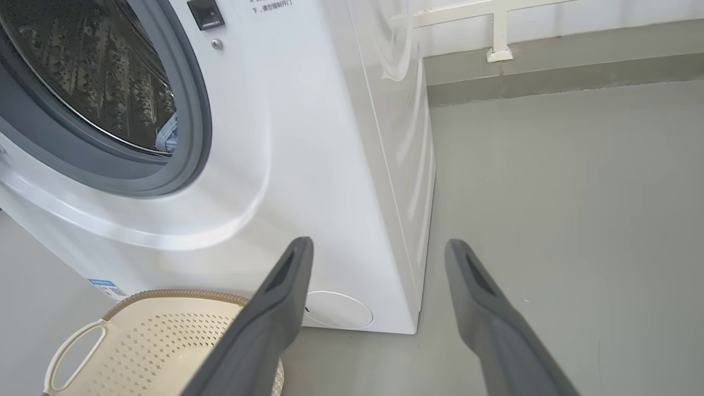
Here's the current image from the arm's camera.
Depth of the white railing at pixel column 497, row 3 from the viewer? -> I'd estimate 31.9in.
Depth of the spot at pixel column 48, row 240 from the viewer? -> I'd estimate 20.8in.
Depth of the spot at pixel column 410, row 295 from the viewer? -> I'd estimate 16.8in.
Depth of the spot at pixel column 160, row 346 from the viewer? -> I'd estimate 21.9in.
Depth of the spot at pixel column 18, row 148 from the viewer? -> I'd estimate 16.3in.
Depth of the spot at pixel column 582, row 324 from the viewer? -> I'd estimate 16.7in.
